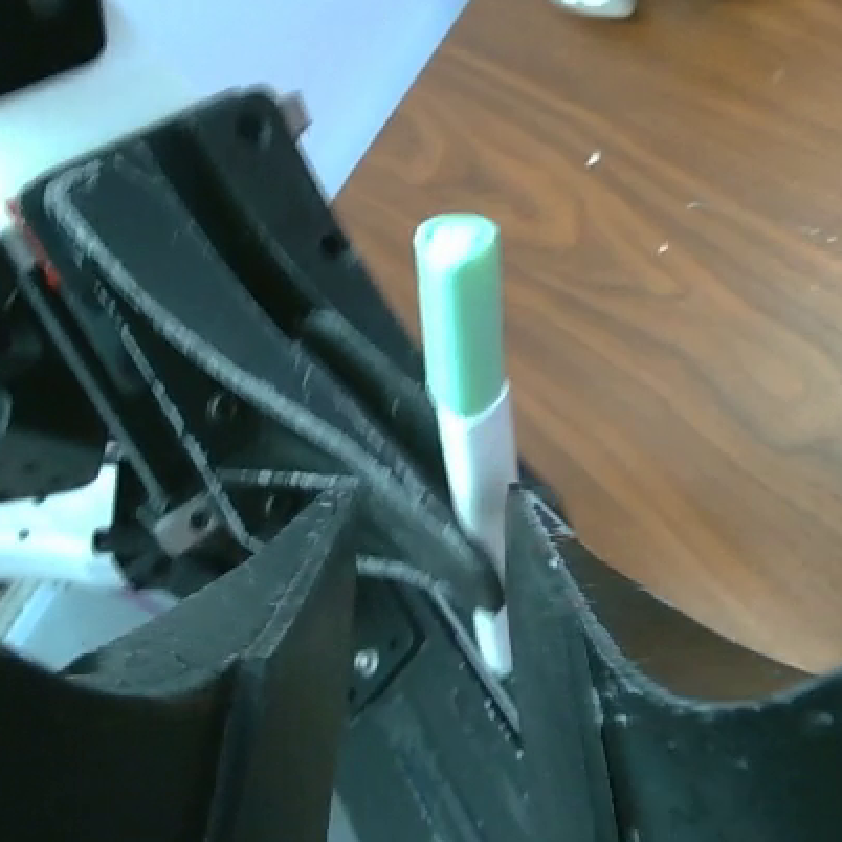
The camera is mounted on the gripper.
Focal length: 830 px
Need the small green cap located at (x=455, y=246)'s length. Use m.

about 0.032 m

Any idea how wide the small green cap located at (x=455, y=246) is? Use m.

about 0.012 m

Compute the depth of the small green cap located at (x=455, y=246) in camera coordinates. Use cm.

about 11.6 cm

